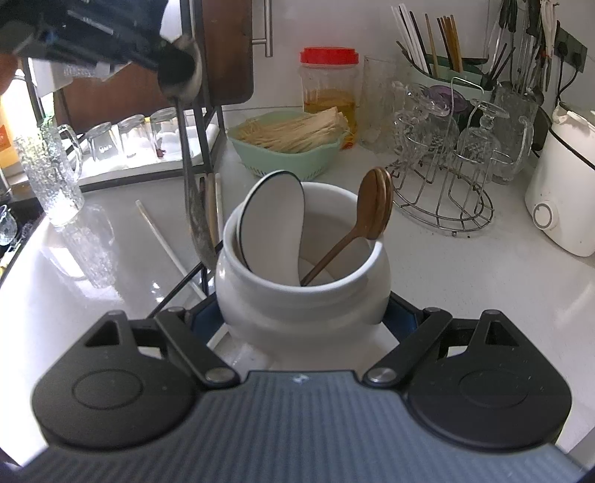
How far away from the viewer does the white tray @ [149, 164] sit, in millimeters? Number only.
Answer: 386
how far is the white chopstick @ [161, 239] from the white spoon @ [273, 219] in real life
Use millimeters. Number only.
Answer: 215
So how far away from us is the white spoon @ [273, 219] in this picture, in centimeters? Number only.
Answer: 11.7
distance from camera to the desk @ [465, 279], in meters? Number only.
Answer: 0.240
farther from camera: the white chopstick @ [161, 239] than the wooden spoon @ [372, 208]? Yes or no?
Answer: Yes
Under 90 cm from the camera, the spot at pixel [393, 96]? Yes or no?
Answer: Yes
